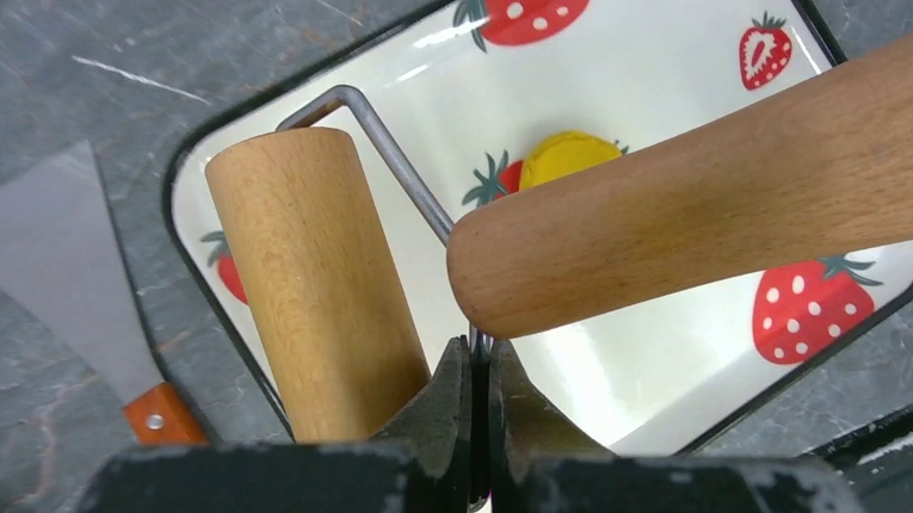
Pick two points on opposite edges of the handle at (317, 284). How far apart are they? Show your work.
True span ≈ 3.7 cm
Endpoints: (251, 307), (391, 260)
Span in pixels = sqrt((391 - 251)^2 + (307 - 260)^2) = 148 px
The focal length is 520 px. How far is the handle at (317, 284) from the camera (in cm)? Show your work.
Distance = focal length * true span / span in pixels = 520 * 3.7 / 148 = 13.0 cm
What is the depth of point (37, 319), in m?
0.25
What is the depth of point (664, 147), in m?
0.09
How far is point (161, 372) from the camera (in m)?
0.25
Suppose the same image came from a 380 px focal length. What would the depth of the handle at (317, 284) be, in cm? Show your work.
Distance = focal length * true span / span in pixels = 380 * 3.7 / 148 = 9.5 cm
